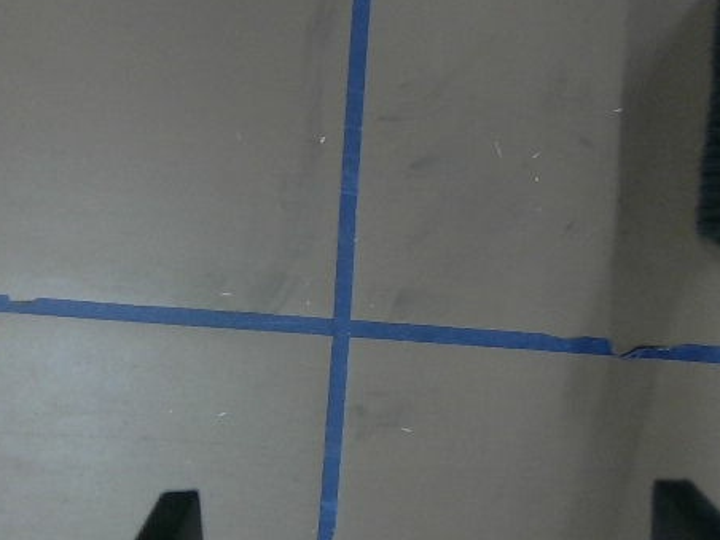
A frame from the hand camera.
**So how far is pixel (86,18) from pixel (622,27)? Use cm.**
29.6 cm

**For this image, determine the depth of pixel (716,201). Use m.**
0.410 m

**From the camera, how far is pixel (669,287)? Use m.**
0.416 m

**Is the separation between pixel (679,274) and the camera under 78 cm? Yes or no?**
yes

